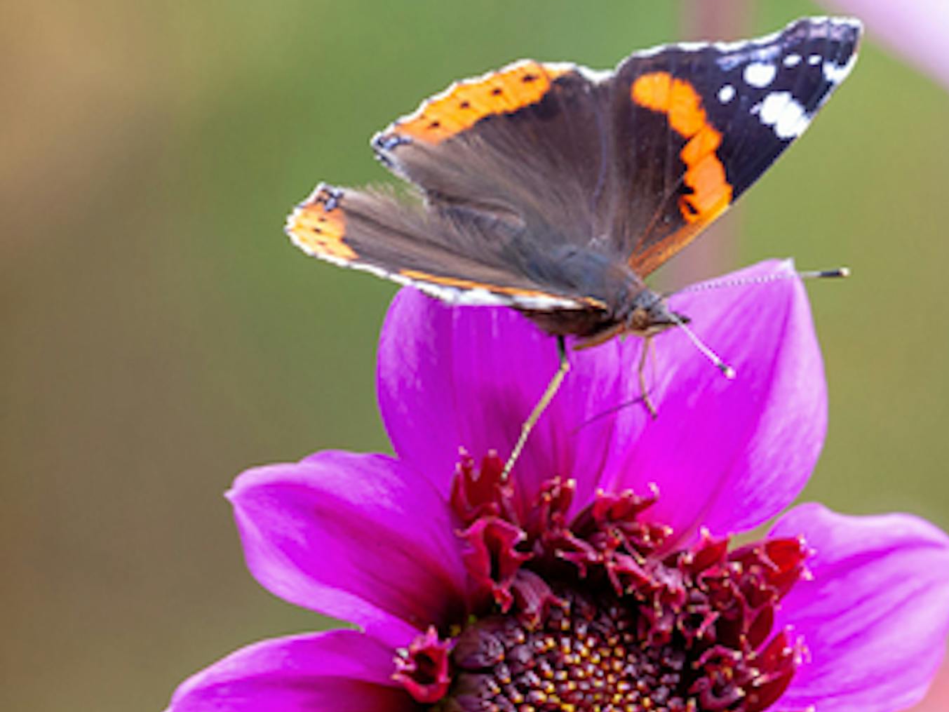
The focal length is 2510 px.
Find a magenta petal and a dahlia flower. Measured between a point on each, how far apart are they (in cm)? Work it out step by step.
Magenta petal: at (726, 417), depth ≈ 20.2 cm
Dahlia flower: at (607, 662), depth ≈ 20.0 cm
Offset across the image ≈ 2.2 cm
Depth offset = 20.2 - 20.0 = 0.2 cm
Straight-line distance = sqrt(offset across the image^2 + depth offset^2) = sqrt(2.2^2 + 0.2^2) = 2.2 cm
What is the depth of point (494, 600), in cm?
19.6
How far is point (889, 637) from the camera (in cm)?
20.4
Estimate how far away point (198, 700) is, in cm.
18.0
